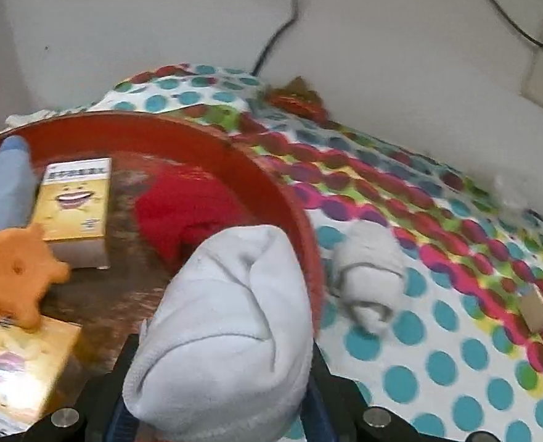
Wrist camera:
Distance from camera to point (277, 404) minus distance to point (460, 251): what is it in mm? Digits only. -214
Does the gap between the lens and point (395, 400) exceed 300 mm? No
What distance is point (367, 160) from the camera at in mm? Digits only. 369
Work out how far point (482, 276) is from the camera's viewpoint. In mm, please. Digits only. 273
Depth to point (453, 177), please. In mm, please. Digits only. 359
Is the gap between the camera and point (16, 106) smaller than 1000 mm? Yes
